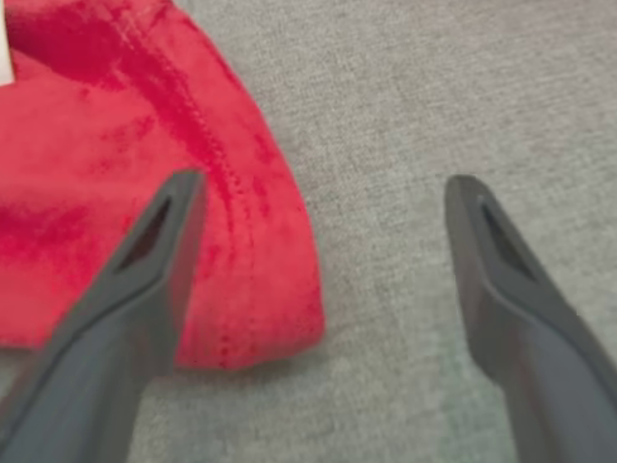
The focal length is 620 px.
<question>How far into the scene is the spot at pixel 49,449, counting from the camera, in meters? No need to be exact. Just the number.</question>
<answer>0.07</answer>
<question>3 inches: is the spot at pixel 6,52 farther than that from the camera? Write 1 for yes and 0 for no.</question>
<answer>1</answer>
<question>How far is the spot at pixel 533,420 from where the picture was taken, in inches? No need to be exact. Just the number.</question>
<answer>3</answer>
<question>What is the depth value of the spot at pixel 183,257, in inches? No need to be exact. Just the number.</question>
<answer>4</answer>
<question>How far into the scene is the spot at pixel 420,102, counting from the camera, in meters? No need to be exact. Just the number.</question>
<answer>0.15</answer>
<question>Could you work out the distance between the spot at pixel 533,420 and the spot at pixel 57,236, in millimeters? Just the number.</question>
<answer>98</answer>
